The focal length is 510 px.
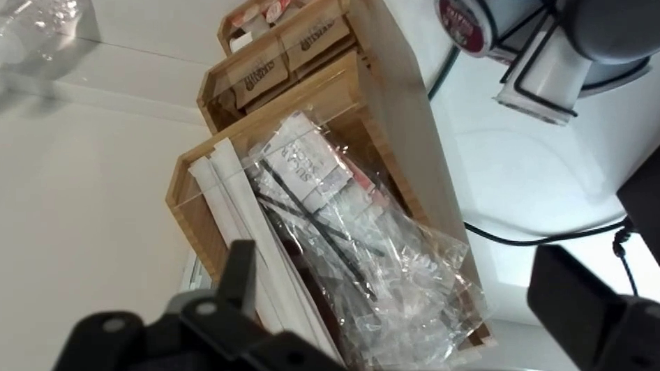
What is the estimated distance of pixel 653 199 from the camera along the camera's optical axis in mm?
755

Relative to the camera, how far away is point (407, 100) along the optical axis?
1.547 ft

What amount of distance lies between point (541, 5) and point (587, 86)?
7.0cm

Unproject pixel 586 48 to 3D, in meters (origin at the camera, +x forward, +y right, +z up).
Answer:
(0.286, 0.136, 0.073)

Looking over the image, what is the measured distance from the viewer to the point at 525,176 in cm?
80.7

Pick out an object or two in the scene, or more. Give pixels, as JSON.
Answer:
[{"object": "stand", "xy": [403, 103]}]

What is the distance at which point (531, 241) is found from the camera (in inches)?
35.83

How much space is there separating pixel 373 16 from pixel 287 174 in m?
0.213

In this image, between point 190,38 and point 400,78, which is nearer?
point 400,78

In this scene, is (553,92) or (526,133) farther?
(526,133)

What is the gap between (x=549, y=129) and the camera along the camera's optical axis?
2.444ft

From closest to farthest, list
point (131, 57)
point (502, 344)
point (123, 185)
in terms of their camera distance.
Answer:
1. point (123, 185)
2. point (131, 57)
3. point (502, 344)

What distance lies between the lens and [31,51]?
530 mm

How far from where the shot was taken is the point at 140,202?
0.491 metres

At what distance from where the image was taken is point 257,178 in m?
0.394

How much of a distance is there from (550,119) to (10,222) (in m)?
0.440

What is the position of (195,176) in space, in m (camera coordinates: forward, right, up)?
(0.408, -0.109, 0.007)

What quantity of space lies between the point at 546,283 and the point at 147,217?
40.3 cm
